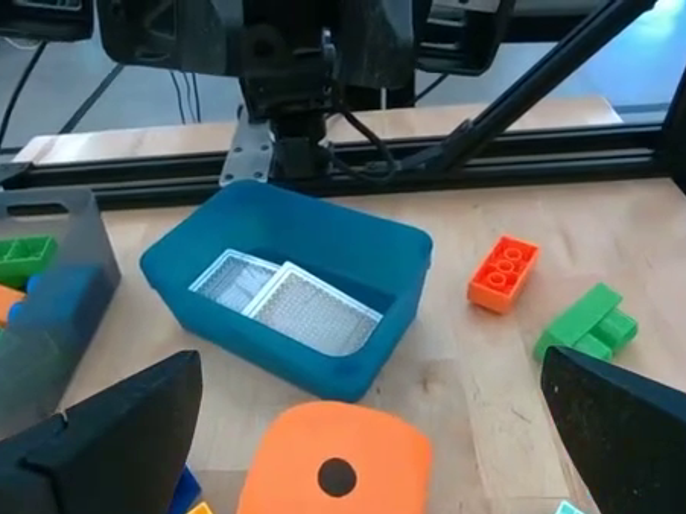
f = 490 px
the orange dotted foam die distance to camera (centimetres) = 21.8
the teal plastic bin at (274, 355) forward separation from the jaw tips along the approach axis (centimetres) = 18.8
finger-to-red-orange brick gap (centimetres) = 29.5
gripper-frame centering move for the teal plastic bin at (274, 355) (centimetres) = left 4.3, then down 10.1
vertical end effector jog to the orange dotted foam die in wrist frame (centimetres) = down 9.9
